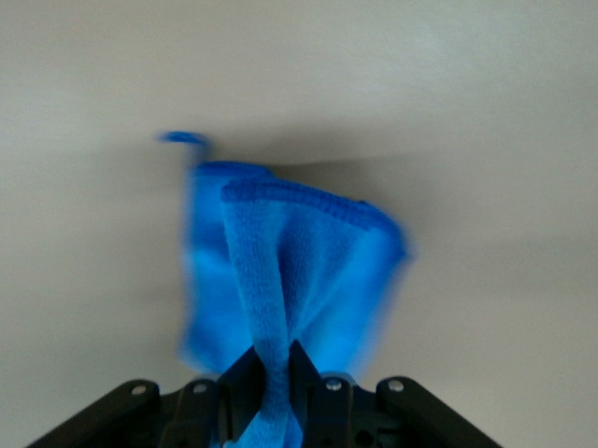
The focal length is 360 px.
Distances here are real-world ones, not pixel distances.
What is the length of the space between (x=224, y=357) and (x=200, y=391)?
90 millimetres

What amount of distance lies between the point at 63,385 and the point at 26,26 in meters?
0.227

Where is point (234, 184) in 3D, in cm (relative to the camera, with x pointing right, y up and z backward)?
(-2.6, 1.6, -14.0)

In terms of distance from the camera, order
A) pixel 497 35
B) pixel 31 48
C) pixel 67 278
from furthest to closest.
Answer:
pixel 67 278 → pixel 31 48 → pixel 497 35

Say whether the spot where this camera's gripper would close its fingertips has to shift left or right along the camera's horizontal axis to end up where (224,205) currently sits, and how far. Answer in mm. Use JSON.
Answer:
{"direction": "left", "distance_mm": 19}

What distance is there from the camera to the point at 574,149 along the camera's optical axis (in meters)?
0.179

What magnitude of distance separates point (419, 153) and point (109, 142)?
0.168 metres

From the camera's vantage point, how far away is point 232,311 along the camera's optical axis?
0.184 metres

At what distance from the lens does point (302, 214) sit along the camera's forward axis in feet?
0.491

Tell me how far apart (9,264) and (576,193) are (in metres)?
0.334

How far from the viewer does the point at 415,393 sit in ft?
0.326

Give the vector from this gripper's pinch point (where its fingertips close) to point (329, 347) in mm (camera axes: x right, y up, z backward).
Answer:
(25, -3, -20)

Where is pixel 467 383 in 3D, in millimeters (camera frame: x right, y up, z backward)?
(102, -97, -221)

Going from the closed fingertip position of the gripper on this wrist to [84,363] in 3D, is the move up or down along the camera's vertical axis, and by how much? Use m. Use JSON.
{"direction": "down", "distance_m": 0.035}

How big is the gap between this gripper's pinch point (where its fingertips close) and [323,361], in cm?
3.3

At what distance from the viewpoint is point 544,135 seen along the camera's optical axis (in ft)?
0.587

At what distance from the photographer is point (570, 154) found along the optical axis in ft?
0.591

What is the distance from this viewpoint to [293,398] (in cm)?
11.9

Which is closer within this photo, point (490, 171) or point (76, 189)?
point (490, 171)

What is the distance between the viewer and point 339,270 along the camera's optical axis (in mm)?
167

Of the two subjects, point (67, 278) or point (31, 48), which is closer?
point (31, 48)

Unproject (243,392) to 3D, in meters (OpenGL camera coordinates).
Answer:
(-0.019, -0.055, -0.118)

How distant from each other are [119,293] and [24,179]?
87 millimetres

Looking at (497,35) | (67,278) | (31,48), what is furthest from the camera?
(67,278)

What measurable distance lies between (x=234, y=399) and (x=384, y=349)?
132 mm

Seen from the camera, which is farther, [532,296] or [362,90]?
[532,296]

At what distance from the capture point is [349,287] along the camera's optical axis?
0.577 feet
